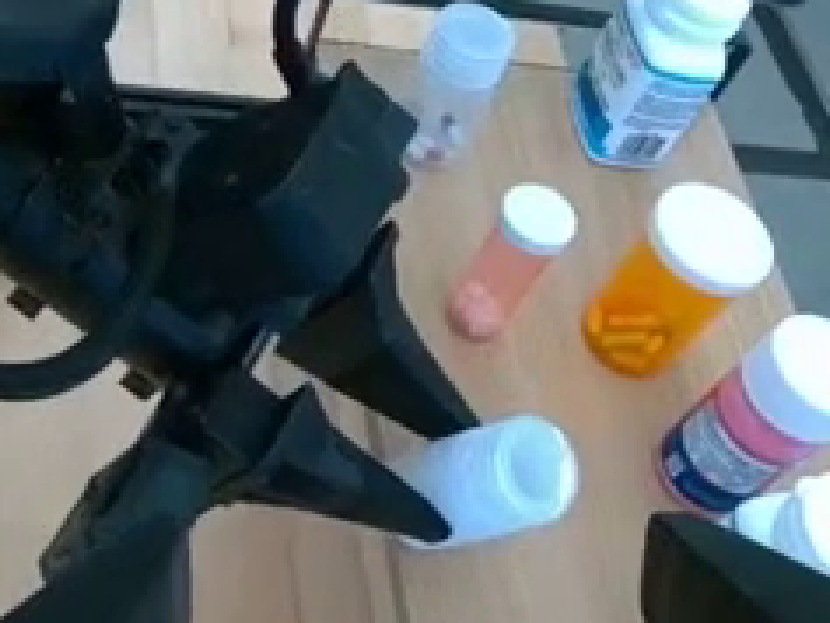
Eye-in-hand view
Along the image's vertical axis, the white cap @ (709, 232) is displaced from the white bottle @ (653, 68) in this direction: down.
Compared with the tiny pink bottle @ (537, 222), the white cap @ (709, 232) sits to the right in the photo.
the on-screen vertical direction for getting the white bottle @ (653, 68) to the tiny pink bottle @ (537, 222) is down
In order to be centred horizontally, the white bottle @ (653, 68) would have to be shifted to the left.
